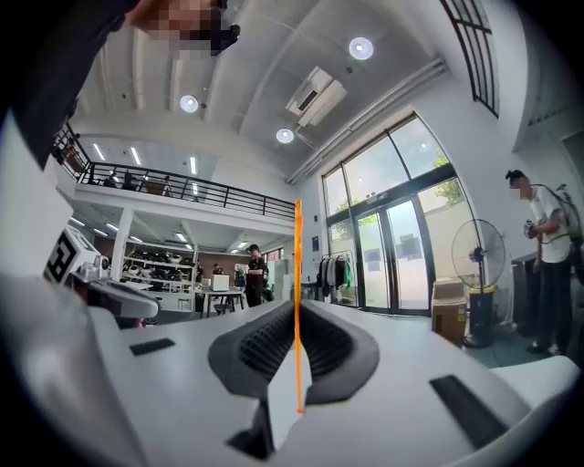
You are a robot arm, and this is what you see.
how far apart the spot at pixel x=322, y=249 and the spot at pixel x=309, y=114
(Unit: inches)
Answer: About 164 in apart.
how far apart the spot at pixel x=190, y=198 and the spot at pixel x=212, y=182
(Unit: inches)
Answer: About 37 in apart.
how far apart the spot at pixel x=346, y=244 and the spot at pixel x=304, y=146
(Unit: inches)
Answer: About 172 in apart.
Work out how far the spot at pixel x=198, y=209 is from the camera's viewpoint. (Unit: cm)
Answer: Roughly 333 cm from the viewpoint.
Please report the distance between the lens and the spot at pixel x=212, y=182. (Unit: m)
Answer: It's about 3.85 m away.
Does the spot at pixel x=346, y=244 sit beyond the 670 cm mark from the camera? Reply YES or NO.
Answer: NO.
